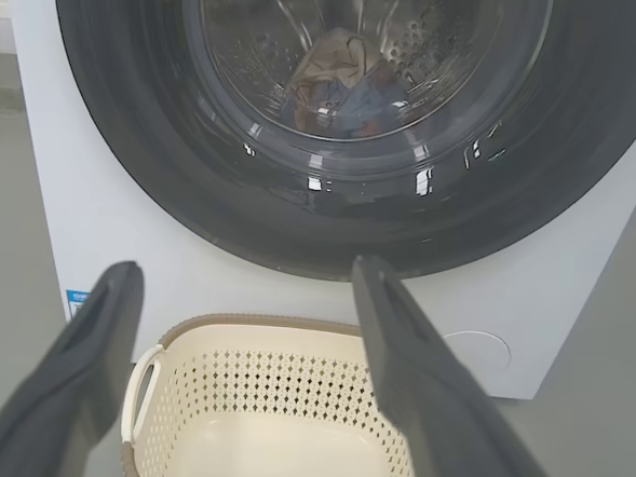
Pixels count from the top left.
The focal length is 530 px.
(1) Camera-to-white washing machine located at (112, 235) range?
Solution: 21.0 inches
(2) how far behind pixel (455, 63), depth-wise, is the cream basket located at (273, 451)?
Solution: 5.0 inches
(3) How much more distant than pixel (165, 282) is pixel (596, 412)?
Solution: 5.4 inches
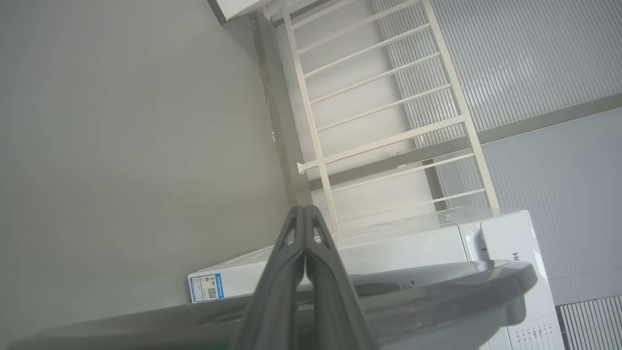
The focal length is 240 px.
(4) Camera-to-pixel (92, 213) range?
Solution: 18.5 inches
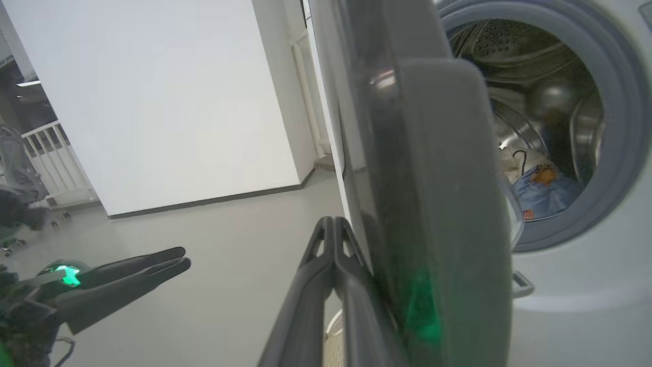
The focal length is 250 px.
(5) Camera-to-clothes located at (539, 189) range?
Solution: 15.1 inches
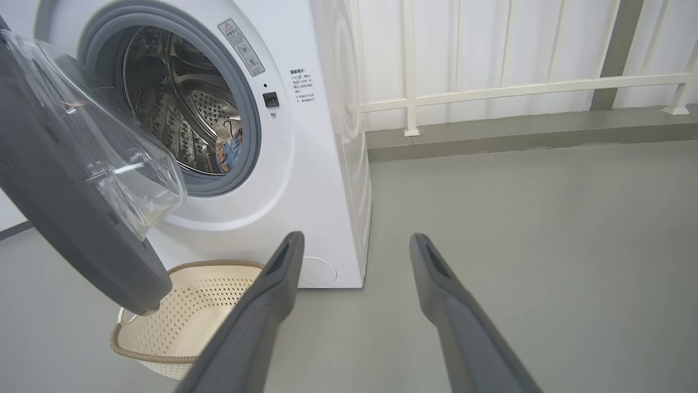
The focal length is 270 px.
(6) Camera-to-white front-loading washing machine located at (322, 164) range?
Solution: 17.9 inches
